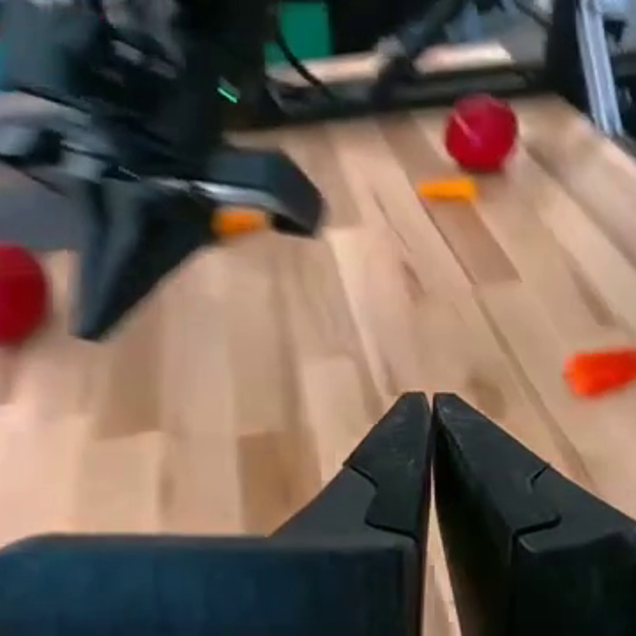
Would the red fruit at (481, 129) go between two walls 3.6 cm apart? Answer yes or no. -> no
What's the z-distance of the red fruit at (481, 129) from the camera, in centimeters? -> Estimated at 52 cm.
